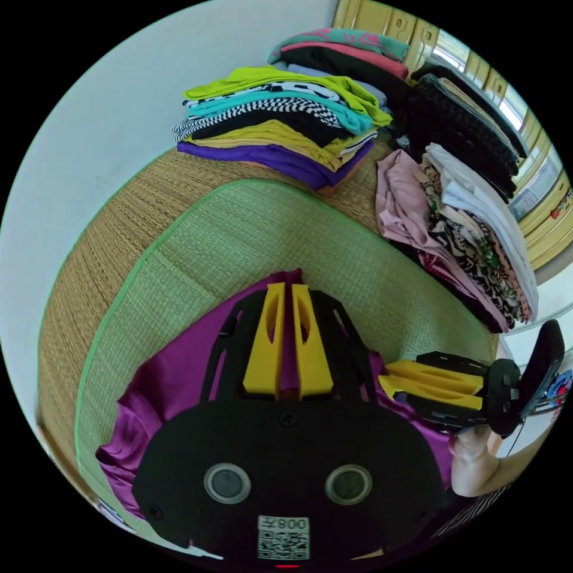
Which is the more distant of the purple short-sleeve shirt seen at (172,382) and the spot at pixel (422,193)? The more distant is the spot at pixel (422,193).
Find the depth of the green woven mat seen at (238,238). I'd say 20.6 centimetres.
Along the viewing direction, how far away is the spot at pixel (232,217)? Depth: 21.6 centimetres.
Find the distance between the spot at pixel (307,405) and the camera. Somewhere near 4.9 centimetres.
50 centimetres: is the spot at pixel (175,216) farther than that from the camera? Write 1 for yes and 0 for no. 0
